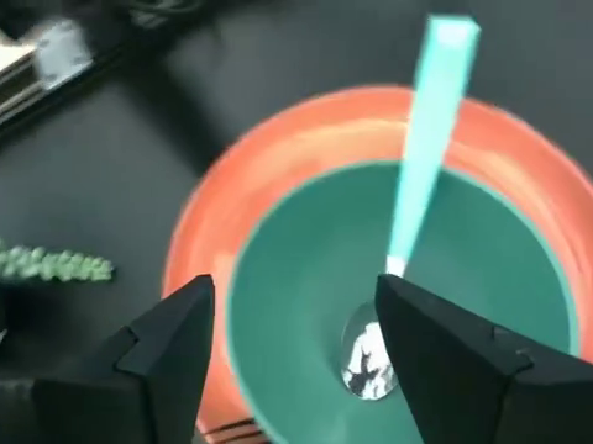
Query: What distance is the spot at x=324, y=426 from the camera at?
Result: Around 19.5 cm.
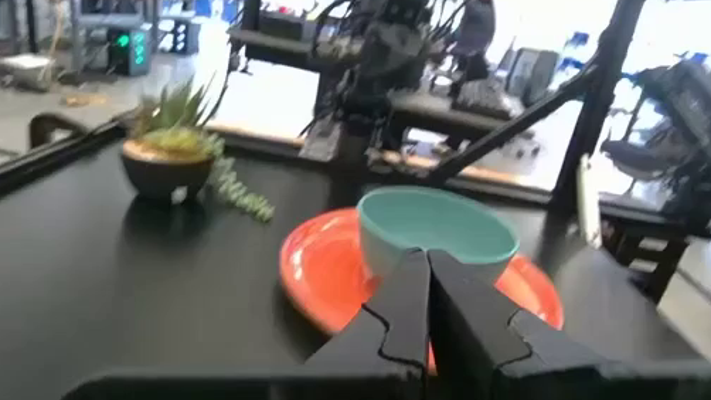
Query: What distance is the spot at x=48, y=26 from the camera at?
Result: Around 443.3 cm.
